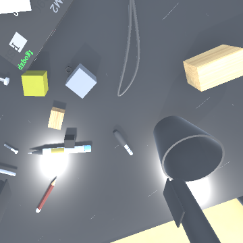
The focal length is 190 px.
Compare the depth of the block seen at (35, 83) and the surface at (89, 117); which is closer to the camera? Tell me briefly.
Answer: Closer: the block seen at (35, 83)
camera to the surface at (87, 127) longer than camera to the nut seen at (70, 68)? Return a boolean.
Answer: True
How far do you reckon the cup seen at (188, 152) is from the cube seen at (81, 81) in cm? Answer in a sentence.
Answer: They're about 22.5 cm apart.
